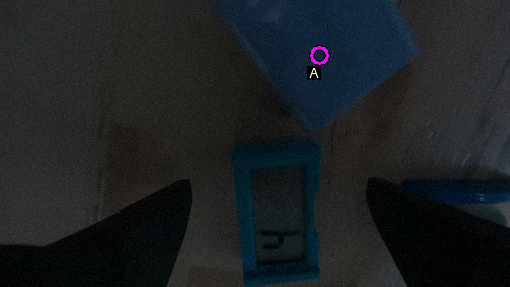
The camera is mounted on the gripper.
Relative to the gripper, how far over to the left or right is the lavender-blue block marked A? right 0.8 centimetres
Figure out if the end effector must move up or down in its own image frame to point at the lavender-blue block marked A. up
